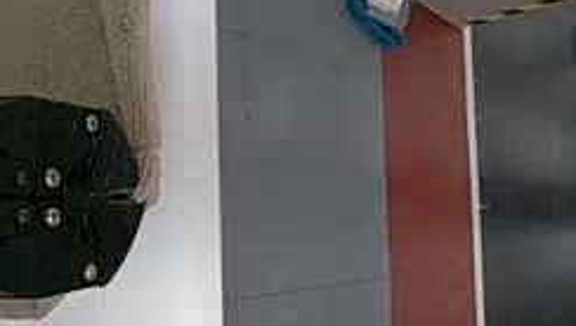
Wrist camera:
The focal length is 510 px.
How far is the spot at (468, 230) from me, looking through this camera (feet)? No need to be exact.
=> 9 ft
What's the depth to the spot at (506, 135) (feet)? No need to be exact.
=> 11 ft
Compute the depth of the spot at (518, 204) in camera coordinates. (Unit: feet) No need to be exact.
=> 11 ft
